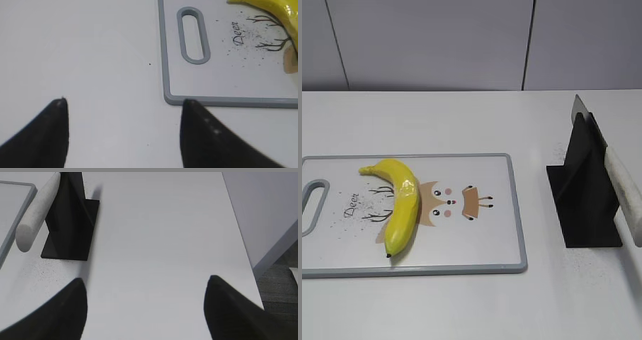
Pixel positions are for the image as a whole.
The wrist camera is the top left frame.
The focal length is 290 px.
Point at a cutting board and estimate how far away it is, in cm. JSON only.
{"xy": [170, 46], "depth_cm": 42.3}
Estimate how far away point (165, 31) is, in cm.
44.4
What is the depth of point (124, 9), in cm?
48.0
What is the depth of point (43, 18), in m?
0.475
